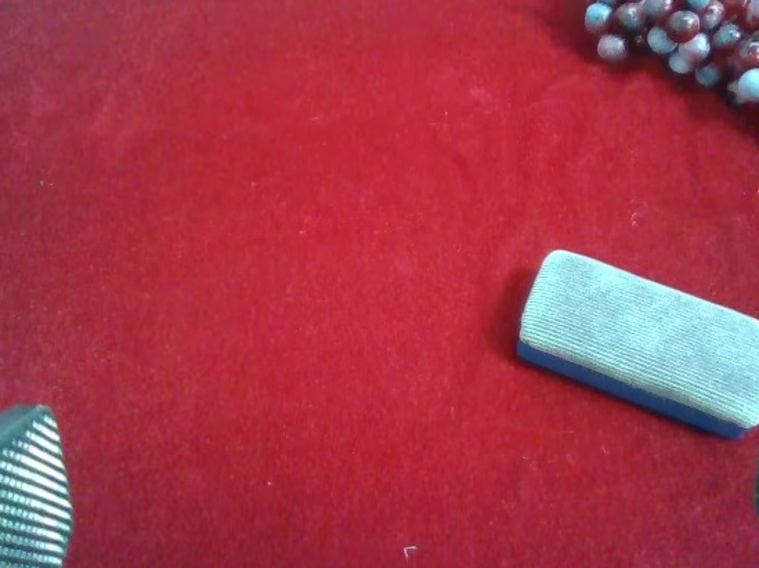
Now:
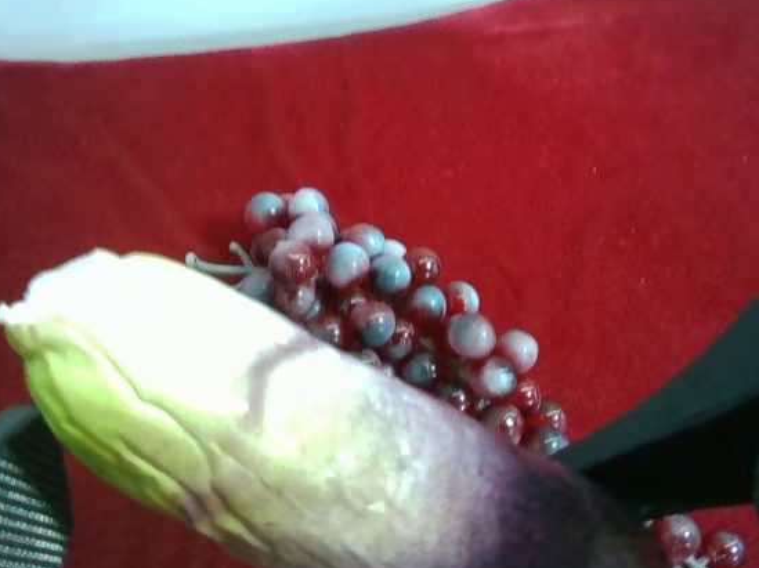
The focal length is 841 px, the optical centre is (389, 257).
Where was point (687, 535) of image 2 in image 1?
out of view
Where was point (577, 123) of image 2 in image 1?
out of view
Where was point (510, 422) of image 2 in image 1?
out of view
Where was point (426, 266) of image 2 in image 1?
out of view
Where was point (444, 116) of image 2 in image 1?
out of view
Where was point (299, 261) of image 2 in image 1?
out of view
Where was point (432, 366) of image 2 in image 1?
[736, 34]
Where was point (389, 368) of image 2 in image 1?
[703, 34]
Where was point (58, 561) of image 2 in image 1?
on the gripper
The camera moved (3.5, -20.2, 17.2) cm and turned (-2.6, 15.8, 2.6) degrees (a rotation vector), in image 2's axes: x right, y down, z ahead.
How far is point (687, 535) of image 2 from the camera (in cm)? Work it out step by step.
In image 1: out of view, so can't triangulate
Depth by eye ≈ 33.6 cm
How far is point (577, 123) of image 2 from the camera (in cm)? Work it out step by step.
In image 1: out of view, so can't triangulate
Depth by eye ≈ 50.4 cm
